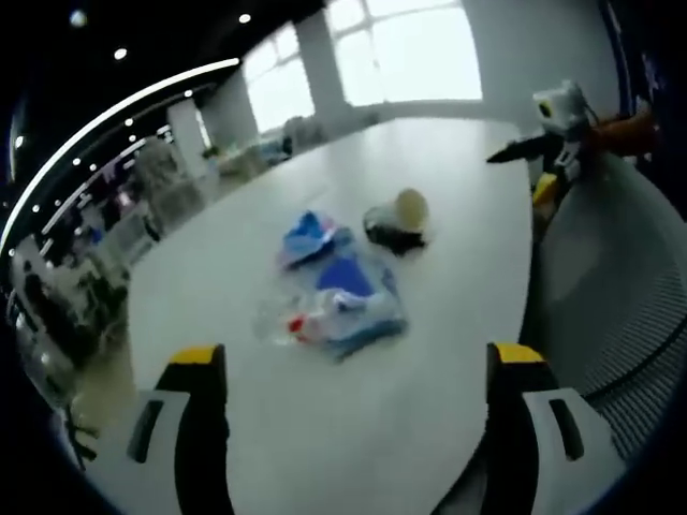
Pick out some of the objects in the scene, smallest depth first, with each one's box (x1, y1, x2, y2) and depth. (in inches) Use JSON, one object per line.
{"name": "blue plastic packaging", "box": [278, 211, 337, 268], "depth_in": 17.2}
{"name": "gray mesh chair", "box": [149, 179, 205, 234], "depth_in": 58.9}

